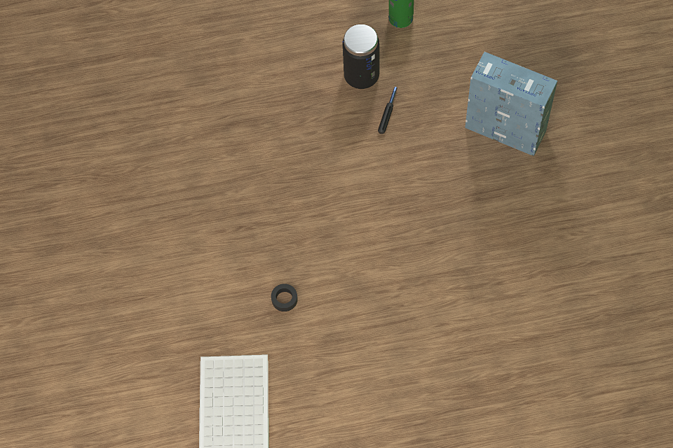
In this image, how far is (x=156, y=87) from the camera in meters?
2.958

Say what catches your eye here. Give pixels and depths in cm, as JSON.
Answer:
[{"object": "box", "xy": [510, 103], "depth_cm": 272.6}]

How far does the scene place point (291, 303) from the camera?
2.726m

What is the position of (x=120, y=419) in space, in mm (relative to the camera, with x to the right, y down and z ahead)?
(-409, 372, 2658)

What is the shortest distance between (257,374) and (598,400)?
2.122ft

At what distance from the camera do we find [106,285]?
2.774 m

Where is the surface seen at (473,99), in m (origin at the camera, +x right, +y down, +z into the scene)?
(0.272, -0.248, 2.777)

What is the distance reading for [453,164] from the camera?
2.863 m

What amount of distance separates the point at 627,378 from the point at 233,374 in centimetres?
75.1

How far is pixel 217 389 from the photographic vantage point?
2660mm

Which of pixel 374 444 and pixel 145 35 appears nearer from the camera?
pixel 374 444

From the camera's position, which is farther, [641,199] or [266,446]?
[641,199]

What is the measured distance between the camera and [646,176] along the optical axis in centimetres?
284.0

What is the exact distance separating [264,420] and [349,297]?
29.8cm

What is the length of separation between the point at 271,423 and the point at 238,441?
0.239 feet

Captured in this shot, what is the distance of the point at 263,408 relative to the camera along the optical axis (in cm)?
264.5

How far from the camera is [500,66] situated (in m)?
2.717

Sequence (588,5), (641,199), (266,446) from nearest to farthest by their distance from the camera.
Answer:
(266,446) < (641,199) < (588,5)
